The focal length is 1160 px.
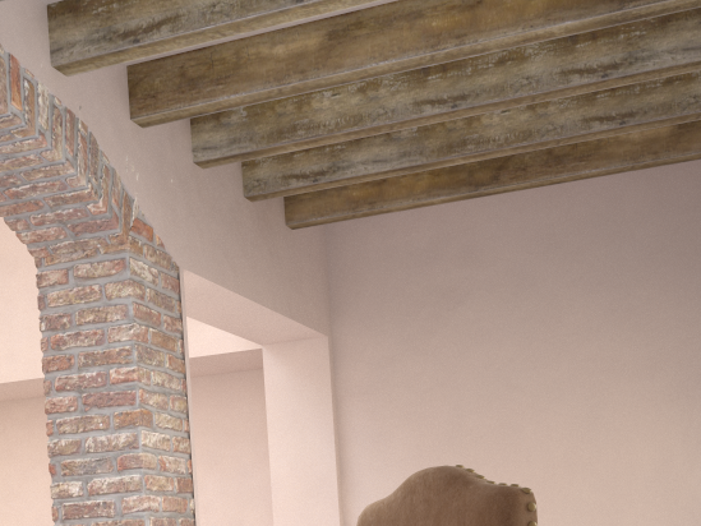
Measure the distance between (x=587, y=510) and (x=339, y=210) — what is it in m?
1.95

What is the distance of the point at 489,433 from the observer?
20.0 ft

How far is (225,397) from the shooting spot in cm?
733

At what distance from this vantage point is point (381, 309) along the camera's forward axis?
6423 millimetres

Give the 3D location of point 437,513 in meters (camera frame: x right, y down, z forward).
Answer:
(0.16, 0.45, 2.09)

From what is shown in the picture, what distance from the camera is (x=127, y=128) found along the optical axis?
445cm

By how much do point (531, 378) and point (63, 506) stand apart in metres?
2.78

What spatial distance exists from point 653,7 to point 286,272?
2.41 m

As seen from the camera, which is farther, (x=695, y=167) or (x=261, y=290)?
(x=695, y=167)

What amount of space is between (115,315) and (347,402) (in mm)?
2334

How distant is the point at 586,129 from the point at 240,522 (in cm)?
337

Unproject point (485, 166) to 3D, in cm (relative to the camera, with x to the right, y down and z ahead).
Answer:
(62, -42, 573)

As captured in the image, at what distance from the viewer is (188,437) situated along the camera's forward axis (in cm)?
454

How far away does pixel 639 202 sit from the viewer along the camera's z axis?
613cm

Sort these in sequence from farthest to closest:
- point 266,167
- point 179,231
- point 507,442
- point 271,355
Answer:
point 271,355, point 507,442, point 266,167, point 179,231

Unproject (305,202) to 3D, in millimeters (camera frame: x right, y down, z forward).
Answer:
(-223, -281, 5973)

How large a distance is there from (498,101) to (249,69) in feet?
3.10

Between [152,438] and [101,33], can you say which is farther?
[152,438]

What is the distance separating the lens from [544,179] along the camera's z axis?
5.63m

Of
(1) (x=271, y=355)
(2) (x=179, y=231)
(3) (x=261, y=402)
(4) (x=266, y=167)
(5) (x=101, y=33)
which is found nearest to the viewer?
(5) (x=101, y=33)

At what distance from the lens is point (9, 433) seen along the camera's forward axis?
25.5 feet

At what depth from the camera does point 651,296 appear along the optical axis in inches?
236

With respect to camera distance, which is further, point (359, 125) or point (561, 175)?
point (561, 175)
